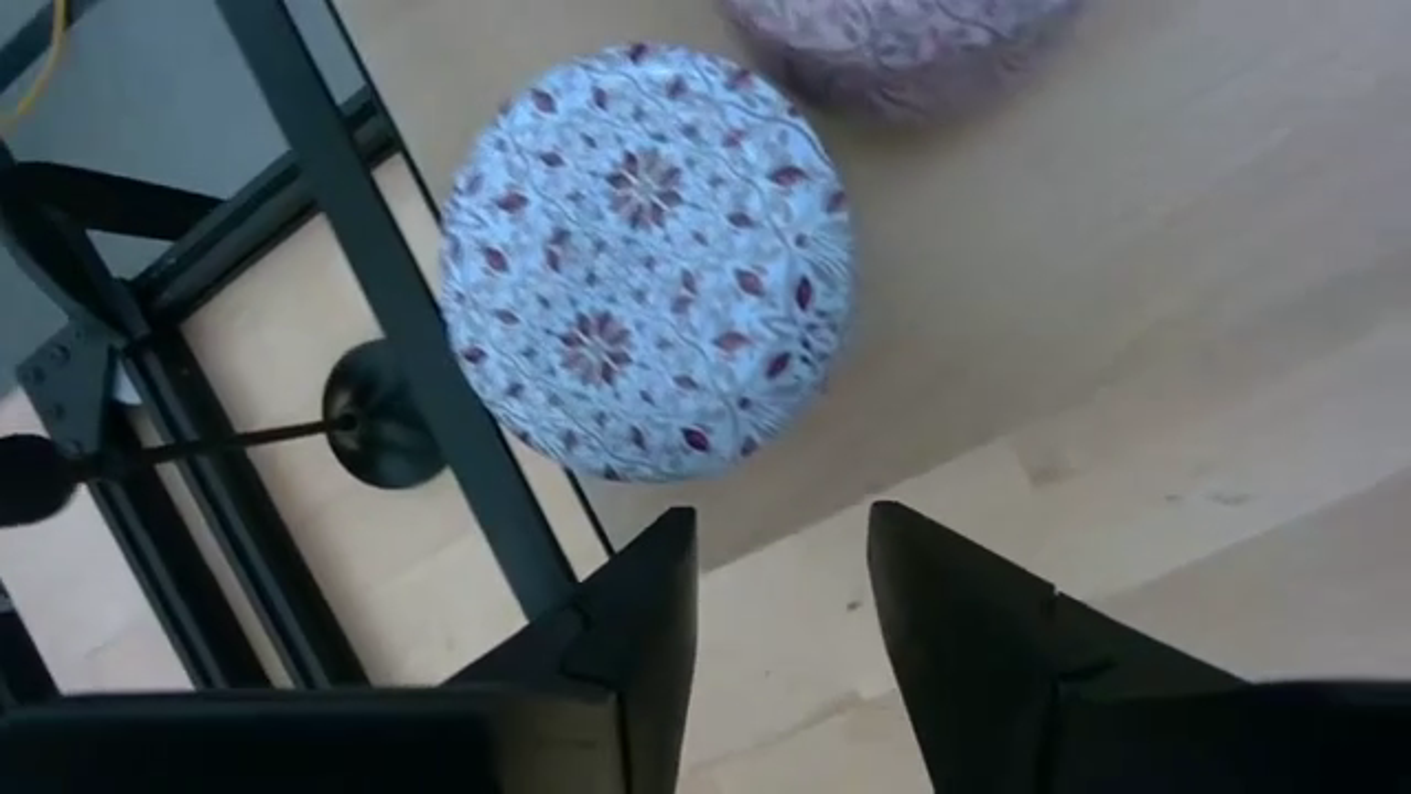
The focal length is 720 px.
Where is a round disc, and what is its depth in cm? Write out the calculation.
Pixel: (384, 448)
Endpoints: (342, 361), (404, 488)
Apparent span = sqrt((404 - 342)**2 + (488 - 361)**2) = 141 px
Real span ~ 6.1 cm
Distance = focal length * real span / apparent span = 720 * 6.1 / 141 = 31.1 cm
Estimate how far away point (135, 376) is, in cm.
32.4
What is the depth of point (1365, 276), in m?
0.233
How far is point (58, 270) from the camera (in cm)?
30.3
